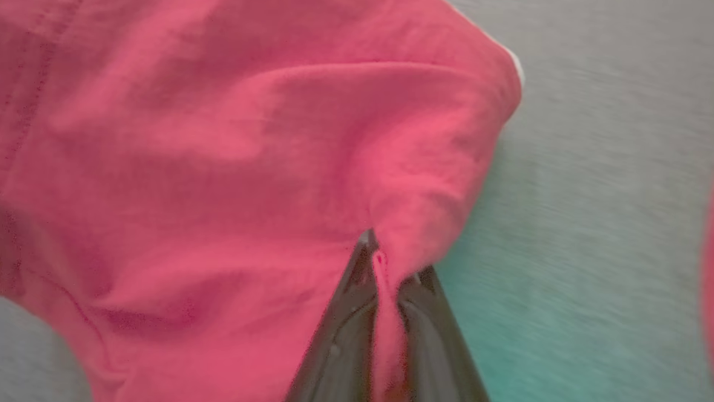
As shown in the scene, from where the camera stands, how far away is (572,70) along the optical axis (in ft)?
0.576

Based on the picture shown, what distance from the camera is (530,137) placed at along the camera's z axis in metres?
0.158

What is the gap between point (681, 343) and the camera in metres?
0.117

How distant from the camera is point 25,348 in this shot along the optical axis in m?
0.139

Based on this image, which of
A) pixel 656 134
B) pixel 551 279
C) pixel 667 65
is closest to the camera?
pixel 551 279

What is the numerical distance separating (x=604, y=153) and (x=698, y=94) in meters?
0.071

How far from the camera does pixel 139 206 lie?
0.148 meters

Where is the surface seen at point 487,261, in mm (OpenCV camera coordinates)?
(49, 23, 135)

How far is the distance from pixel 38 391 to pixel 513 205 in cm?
19.0

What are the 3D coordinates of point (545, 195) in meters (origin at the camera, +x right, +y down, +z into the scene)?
(0.077, -0.002, 0.144)

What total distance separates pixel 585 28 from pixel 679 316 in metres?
0.154

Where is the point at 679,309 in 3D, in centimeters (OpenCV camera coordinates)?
(11.8, 4.0, 12.2)

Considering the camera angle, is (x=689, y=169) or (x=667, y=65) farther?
(x=667, y=65)

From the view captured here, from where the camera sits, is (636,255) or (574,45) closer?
(636,255)

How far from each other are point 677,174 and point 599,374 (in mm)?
95

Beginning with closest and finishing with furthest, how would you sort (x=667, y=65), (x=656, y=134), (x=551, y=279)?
1. (x=551, y=279)
2. (x=656, y=134)
3. (x=667, y=65)

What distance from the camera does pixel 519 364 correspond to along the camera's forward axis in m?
0.119

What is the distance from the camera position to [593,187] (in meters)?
0.145

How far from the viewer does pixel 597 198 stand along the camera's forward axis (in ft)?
0.467

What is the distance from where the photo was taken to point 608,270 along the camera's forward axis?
0.424ft

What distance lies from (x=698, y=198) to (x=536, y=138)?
0.234ft

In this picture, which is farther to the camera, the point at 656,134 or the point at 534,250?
the point at 656,134

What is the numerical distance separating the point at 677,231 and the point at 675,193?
18 mm
